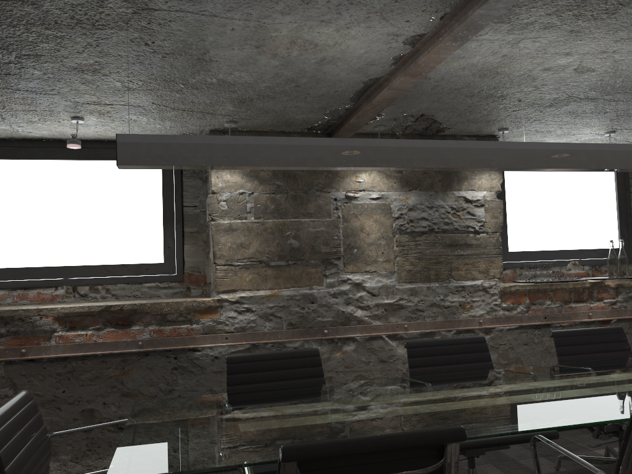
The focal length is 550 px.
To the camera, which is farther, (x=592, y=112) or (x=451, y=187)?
(x=451, y=187)

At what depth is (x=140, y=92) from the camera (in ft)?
8.96

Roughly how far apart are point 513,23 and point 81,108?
220cm

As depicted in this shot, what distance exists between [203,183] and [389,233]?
134cm

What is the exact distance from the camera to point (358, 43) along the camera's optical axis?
7.29 feet

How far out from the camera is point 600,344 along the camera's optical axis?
3.13m

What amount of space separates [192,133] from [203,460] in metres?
2.51

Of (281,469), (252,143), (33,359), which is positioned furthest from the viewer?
(33,359)

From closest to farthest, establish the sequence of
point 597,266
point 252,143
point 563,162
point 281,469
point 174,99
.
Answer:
point 281,469 < point 252,143 < point 563,162 < point 174,99 < point 597,266

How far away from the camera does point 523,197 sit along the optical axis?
175 inches

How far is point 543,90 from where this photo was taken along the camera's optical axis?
294 cm

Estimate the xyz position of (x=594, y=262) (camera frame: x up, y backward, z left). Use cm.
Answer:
(-21, -453, -231)

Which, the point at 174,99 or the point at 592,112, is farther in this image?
the point at 592,112

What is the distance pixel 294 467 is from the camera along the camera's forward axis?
1.31m

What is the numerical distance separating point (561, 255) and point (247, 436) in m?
3.52

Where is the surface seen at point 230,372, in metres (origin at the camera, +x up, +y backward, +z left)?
(-0.64, -2.61, 0.41)

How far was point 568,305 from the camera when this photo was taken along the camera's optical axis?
402cm

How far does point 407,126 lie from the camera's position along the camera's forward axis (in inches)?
146

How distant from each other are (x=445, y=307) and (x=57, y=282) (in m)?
2.61

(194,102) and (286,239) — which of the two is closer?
(194,102)

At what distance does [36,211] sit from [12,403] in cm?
209

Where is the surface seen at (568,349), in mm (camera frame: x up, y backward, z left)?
(-629, -3075, -1416)

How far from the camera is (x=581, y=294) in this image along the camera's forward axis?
13.3ft
